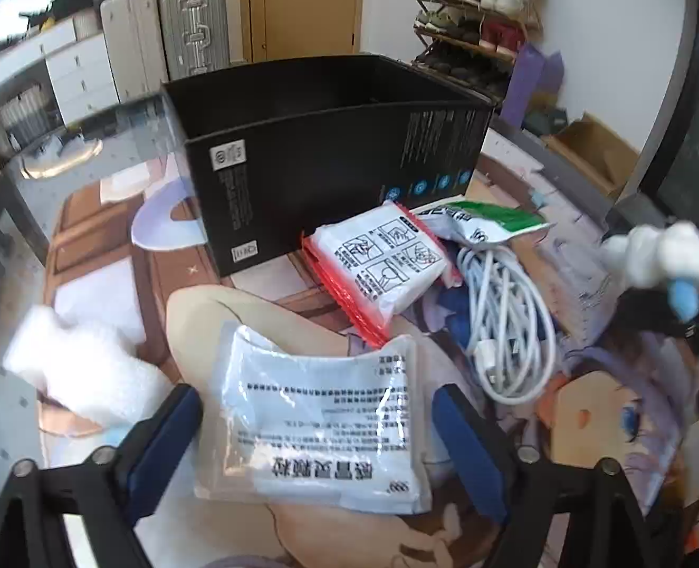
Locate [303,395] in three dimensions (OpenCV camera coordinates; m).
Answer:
(-0.016, 0.040, 0.111)

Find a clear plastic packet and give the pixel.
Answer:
(322, 418)

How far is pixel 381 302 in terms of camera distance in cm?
13.1

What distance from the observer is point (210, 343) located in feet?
0.424

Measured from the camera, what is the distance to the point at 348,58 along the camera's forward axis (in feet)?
0.690

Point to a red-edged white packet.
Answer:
[380,265]

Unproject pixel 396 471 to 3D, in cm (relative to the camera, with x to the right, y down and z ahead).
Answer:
(1.8, 6.5, 9.9)

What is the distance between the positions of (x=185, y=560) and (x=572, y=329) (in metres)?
0.218

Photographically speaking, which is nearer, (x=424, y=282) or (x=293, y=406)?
(x=293, y=406)

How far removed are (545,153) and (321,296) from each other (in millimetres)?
359

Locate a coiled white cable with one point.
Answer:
[506, 318]

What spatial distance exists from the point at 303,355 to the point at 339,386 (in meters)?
0.026

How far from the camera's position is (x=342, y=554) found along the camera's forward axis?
0.271 feet

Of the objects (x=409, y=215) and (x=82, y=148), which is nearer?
(x=409, y=215)

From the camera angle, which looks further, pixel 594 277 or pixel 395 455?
pixel 594 277

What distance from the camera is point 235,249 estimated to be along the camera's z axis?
5.62 inches

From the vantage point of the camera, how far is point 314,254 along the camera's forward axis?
0.481 feet

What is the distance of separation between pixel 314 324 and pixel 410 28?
7.772 ft

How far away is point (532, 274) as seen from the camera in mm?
180

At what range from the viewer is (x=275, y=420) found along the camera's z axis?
0.108 m

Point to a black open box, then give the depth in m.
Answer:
(322, 144), 0.128 m
